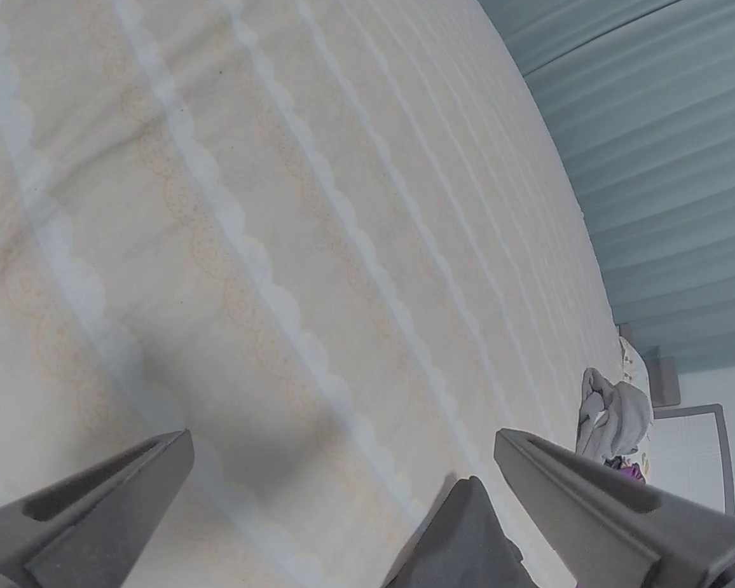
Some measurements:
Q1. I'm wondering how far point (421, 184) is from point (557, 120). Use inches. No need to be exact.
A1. Straight line: 55in.

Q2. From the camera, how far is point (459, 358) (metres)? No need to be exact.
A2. Roughly 0.27m.

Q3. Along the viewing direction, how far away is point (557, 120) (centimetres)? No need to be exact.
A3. Maybe 123cm.

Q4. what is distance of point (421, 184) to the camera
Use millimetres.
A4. I'd say 285mm.

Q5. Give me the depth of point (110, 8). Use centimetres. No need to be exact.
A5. 11cm or so.

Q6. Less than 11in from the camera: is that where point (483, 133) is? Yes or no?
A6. No.

